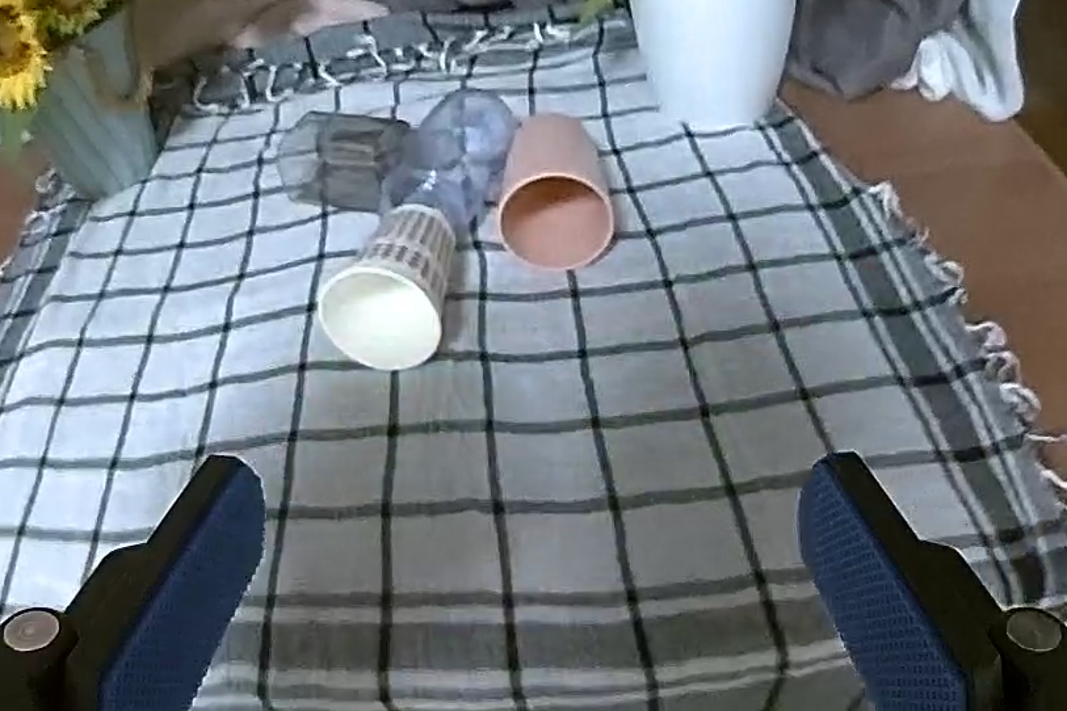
Which direction, right or left, would a robot push the sunflower vase to get it to the white patterned cup located at (385, 295)? Right.
Toward the sunflower vase: must the white plant pot located at (710, 30) shift left or right in the frame? Left.
For the sunflower vase to end up at the pink cup located at (555, 190), does it shift right or left? Right.
which direction does the sunflower vase need to be dragged to reach the checked cloth located at (520, 437), right or left? Right.
Is the pink cup located at (555, 190) narrow enough to fit between the fingers when they open to 10 cm? Yes.
with the pink cup located at (555, 190) as reference, is the white plant pot located at (710, 30) up or down in the image Up.
